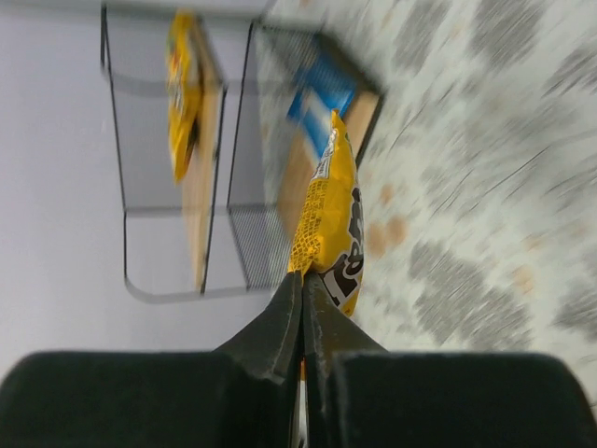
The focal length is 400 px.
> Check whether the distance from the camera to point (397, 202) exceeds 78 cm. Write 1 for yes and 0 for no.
0
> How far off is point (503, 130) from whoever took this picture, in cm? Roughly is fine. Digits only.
27
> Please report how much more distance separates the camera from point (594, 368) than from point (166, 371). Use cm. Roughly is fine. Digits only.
19
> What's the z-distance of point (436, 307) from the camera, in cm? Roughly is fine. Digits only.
35
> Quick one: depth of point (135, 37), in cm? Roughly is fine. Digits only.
44
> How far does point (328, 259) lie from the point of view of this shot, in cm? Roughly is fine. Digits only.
16
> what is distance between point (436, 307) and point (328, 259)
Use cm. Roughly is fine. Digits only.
23
